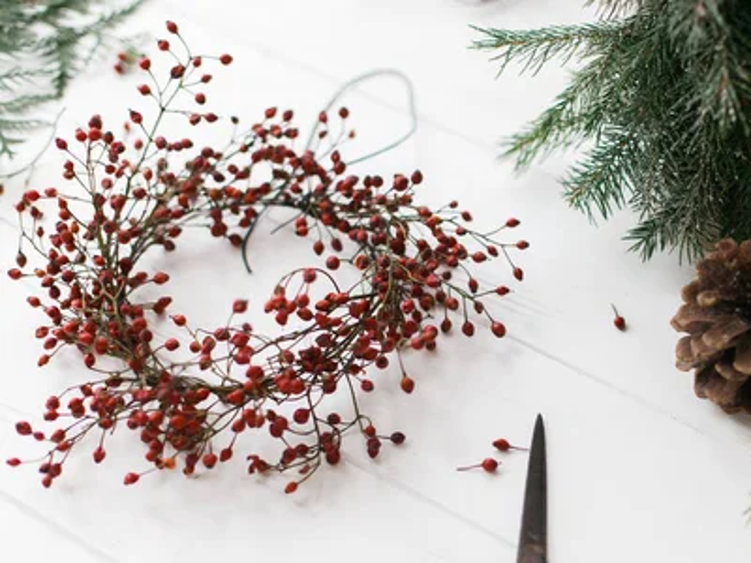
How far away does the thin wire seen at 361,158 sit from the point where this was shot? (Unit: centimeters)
Close to 79.9 cm.

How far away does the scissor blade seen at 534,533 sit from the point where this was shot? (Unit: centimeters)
Close to 67.7 cm.

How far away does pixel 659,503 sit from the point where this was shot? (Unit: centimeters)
Close to 68.8 cm.

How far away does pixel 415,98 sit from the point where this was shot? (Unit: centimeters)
Close to 82.2 cm.

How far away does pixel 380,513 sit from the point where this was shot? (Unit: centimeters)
Close to 69.2 cm.

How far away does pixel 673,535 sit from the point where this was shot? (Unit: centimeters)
Close to 68.0 cm.

